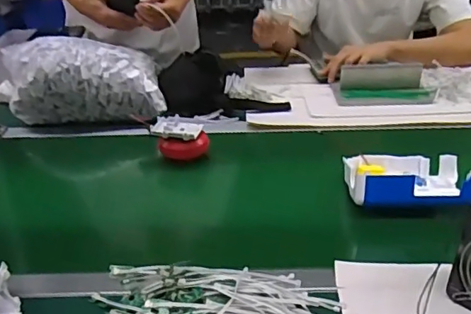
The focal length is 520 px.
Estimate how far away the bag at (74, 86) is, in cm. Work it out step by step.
Opposite edges: (8, 80), (155, 71)
True span ≈ 29.8 cm
Span in pixels = √((155 - 8)² + (80 - 71)²) = 147 px
Distance from the camera = focal length × true span / span in pixels = 520 × 29.8 / 147 = 105.4 cm
